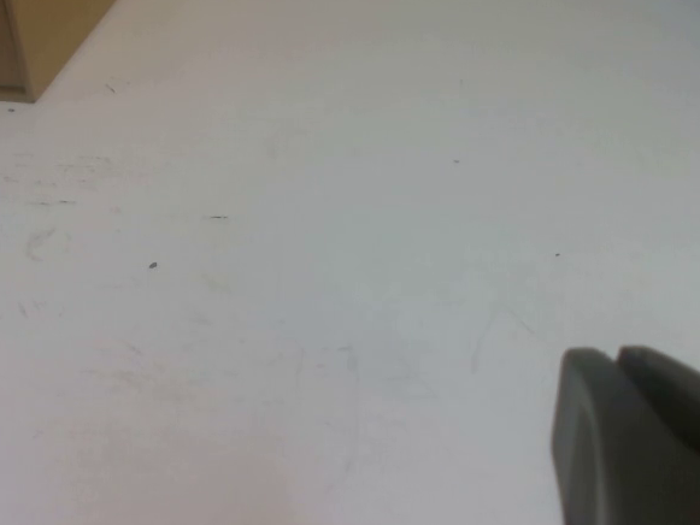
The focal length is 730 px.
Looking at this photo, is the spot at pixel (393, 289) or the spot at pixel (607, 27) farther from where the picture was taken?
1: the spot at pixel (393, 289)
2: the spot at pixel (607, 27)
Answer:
2
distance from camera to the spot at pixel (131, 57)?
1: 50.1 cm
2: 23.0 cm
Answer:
1
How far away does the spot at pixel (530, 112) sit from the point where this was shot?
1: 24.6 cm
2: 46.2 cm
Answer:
2
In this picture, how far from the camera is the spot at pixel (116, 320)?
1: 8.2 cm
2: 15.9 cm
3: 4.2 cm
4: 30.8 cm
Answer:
4
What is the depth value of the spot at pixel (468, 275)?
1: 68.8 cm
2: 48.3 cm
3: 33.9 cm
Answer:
3
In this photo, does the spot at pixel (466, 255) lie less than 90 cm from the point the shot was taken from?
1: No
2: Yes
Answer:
2
